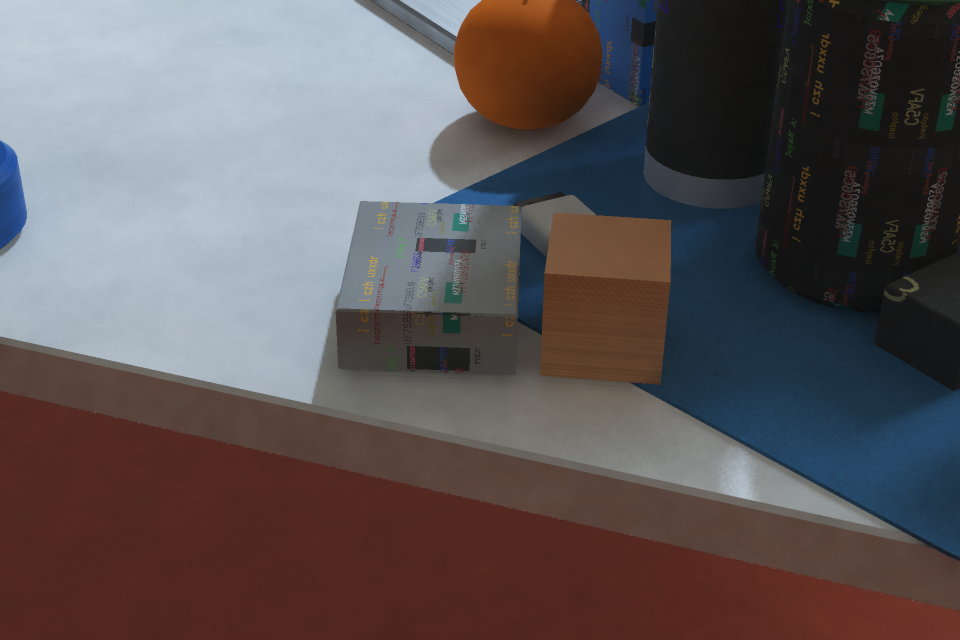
(1) I want the one farther from the camera, point (419, 29) or the cube at pixel (606, 298).
Solution: point (419, 29)
(2) how about the box at pixel (431, 289), is it farther than 30 centimeters from the camera
Write 1 for yes and 0 for no.
Solution: 1
(3) How far are the cube at pixel (606, 298) and the box at pixel (431, 289) from each other? (Unit: centimetres)
Solution: around 7 centimeters
(4) How far back from the lens is point (143, 157)? (Unit: centimetres)
Solution: around 72 centimeters
(5) From the camera, how far is point (639, 69)? (Unit: centimetres)
Solution: around 76 centimeters
(6) Which of point (949, 242) or point (766, 507) is the shorter distance from the camera?
Solution: point (766, 507)
(7) Check whether the distance from the camera to point (84, 621) exceeds 60 centimeters. Write 1 for yes and 0 for no.
Solution: 1
